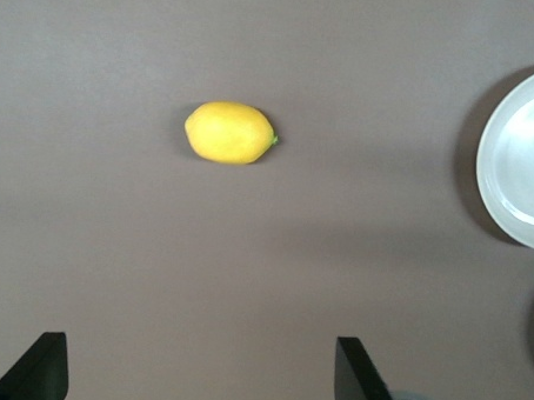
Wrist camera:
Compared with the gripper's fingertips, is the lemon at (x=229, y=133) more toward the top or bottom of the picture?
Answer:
Top.
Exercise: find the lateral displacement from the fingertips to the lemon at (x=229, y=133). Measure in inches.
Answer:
Right 0.4 inches.
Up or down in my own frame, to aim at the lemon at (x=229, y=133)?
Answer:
Up.
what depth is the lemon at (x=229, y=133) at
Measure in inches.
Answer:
17.3 inches.
